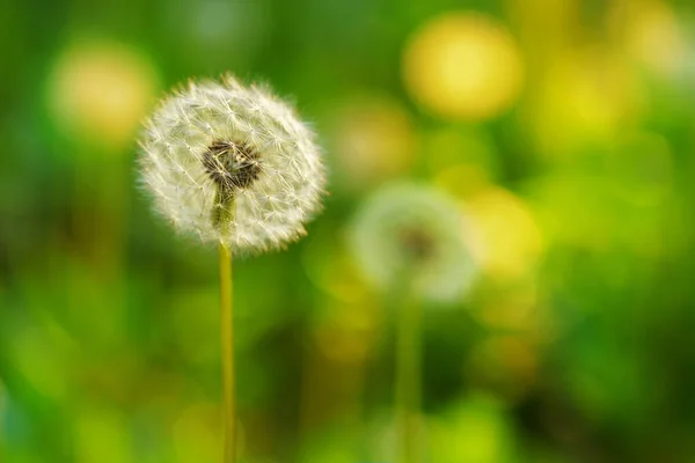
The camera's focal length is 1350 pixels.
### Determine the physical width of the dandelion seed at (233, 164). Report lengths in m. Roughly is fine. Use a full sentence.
The estimated width of the dandelion seed at (233, 164) is 0.04 meters.

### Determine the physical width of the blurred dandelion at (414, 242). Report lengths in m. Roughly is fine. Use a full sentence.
The estimated width of the blurred dandelion at (414, 242) is 0.04 meters.

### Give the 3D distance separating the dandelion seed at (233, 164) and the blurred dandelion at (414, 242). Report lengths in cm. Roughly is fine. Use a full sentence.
Between the dandelion seed at (233, 164) and the blurred dandelion at (414, 242), the distance is 13 centimeters.

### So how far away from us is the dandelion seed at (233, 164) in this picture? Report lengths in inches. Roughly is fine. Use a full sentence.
From the viewpoint of this photo, the dandelion seed at (233, 164) is 12 inches away.

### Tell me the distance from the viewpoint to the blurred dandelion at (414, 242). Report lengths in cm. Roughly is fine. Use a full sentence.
The distance from the camera to the blurred dandelion at (414, 242) is 42 centimeters.

